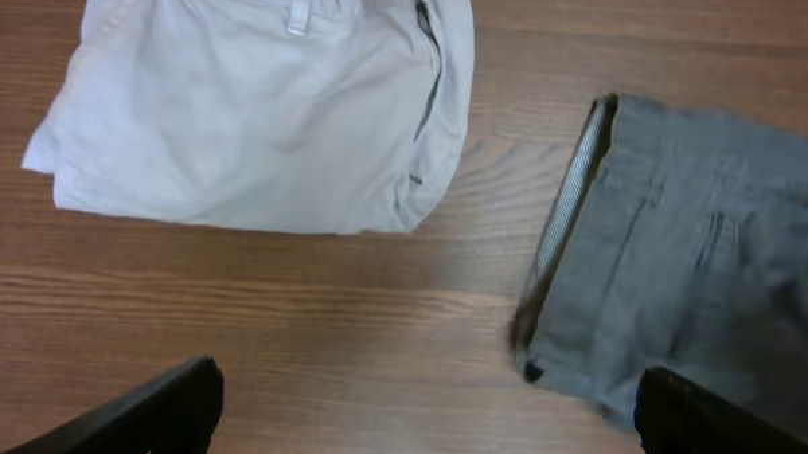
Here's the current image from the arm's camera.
Q: The gripper tips — how far from the shorts at x=258, y=112 (inches)? Number only.
A: 10.1
